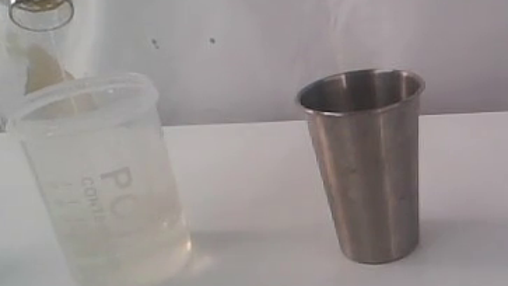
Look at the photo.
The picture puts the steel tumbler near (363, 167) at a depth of 45.6 cm.
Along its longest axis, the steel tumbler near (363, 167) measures 13.9 cm.
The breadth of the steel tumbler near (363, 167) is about 6.9 cm.
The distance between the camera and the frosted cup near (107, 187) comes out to 47.0 cm.
